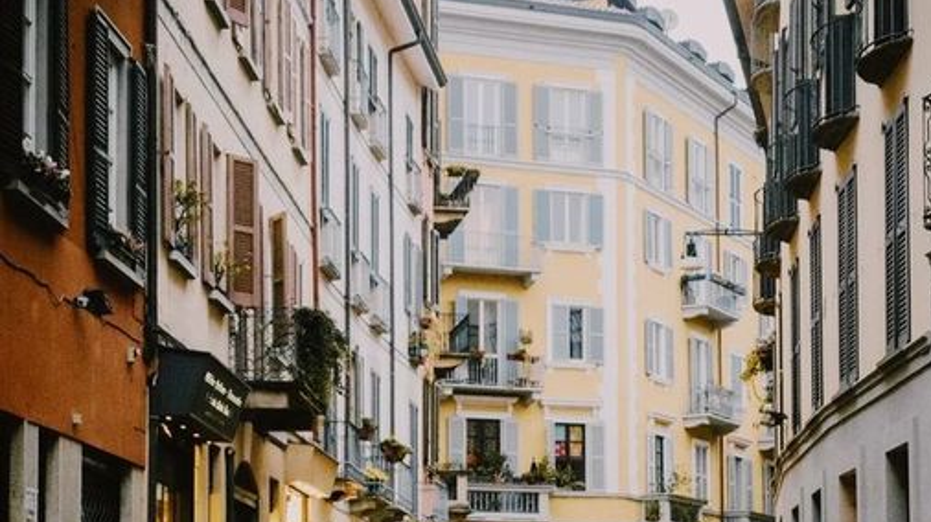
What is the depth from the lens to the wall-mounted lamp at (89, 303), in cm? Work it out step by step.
Edge pixels: (73, 297), (112, 313)
Real size across the view: about 37.5 cm
Size in the image = sqrt((112 - 73)^2 + (313 - 297)^2) = 42 px
Focal length: about 2030 px
Distance from the camera = focal length * real size / size in the image = 2030 * 37.5 / 42 = 1812.5 cm
